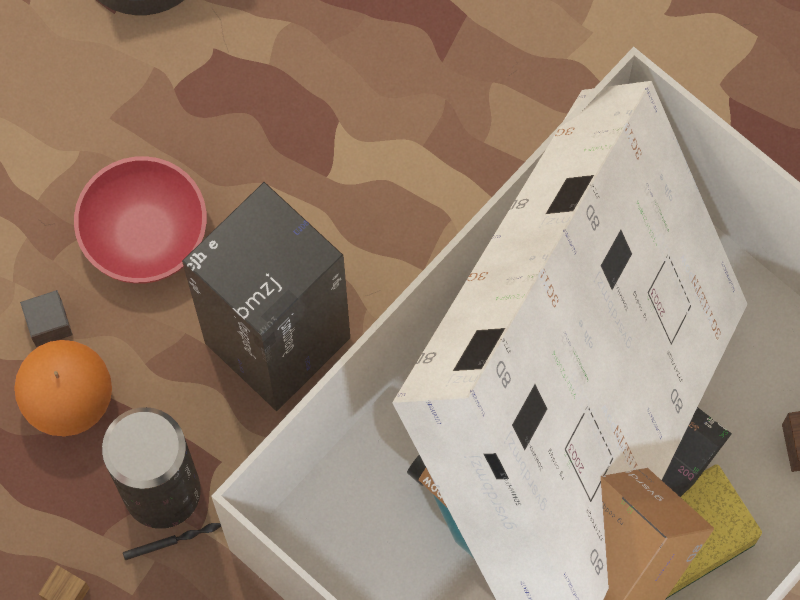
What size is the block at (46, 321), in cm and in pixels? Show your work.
True size: about 3.2 cm
Opposite edges: (39, 296), (53, 340)
Size in the image = sqrt((53 - 39)^2 + (340 - 296)^2) = 46 px
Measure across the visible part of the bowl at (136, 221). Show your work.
True size: about 9.1 cm
Opposite edges: (101, 271), (177, 166)
Size in the image = sqrt((177 - 101)^2 + (271 - 166)^2) = 130 px
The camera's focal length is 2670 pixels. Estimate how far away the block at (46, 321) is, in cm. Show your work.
Depth = focal length * true size / size in the image = 2670 * 3.2 / 46 = 185.7 cm
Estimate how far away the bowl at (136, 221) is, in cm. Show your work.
Depth = focal length * true size / size in the image = 2670 * 9.1 / 130 = 186.9 cm
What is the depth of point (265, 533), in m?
1.807
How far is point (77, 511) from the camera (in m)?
1.815
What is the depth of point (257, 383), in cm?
180.4
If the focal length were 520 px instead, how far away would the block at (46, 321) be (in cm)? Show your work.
Depth = focal length * true size / size in the image = 520 * 3.2 / 46 = 36.2 cm
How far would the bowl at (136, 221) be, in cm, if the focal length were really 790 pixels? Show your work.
Depth = focal length * true size / size in the image = 790 * 9.1 / 130 = 55.3 cm
